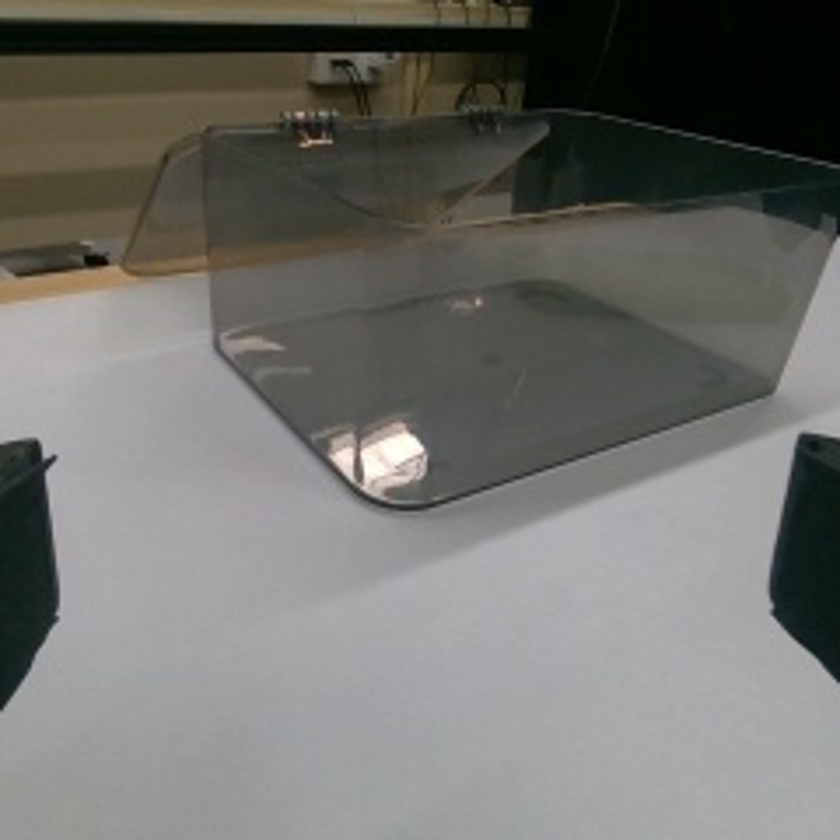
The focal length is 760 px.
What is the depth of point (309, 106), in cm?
150.4
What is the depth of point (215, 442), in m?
0.290
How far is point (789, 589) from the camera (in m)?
0.088
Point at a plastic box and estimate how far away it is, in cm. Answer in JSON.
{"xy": [502, 295], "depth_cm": 22.9}
